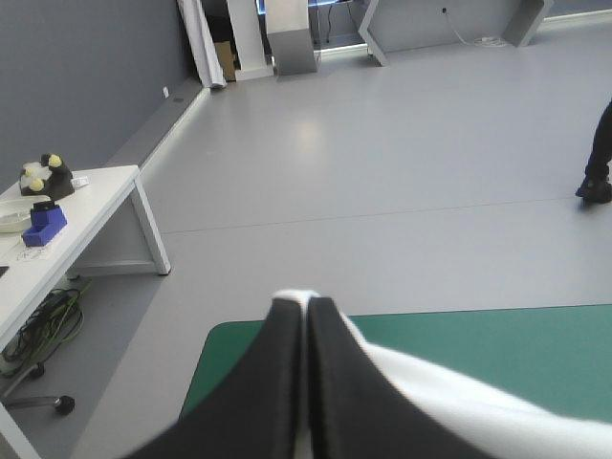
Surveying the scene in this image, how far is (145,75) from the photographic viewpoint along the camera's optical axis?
4.303 meters

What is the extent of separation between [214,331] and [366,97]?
12.287 feet

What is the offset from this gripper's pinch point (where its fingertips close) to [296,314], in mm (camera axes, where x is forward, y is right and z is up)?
(-16, -3, 8)

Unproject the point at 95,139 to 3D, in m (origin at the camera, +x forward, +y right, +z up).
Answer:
(3.379, -1.469, 0.475)

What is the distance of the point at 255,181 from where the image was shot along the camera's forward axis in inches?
128.77

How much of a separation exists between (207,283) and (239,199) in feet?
2.697

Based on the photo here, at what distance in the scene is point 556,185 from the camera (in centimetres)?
260.4

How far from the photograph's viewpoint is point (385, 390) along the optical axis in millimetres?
76

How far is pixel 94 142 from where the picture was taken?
3378mm

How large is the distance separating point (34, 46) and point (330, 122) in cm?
216.5

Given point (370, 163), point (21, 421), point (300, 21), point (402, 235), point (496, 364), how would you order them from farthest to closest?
point (300, 21) > point (370, 163) > point (402, 235) > point (21, 421) > point (496, 364)

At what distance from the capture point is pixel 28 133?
2.658 m

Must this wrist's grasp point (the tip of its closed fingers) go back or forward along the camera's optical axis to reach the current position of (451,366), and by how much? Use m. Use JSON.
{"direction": "forward", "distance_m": 0.635}

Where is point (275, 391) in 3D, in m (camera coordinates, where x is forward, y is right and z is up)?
(0.076, -0.004, -0.030)

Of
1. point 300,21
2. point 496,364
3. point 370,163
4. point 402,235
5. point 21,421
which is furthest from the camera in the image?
point 300,21

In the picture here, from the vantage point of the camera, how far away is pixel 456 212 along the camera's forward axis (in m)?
2.537

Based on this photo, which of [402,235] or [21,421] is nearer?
[21,421]

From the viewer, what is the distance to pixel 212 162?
367.9 cm

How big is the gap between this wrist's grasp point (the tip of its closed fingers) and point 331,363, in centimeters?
3.6

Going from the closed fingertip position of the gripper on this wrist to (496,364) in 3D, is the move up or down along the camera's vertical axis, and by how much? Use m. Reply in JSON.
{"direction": "down", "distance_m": 0.217}

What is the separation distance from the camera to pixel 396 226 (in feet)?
8.275

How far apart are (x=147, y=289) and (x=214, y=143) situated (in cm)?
181.4

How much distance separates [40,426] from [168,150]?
2564 mm

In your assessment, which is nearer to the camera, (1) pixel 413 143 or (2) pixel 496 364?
(2) pixel 496 364

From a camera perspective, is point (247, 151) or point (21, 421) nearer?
point (21, 421)

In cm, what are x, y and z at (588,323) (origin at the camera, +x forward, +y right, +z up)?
(79.1, 47.3, -19.5)

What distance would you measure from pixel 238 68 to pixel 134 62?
71.83 inches
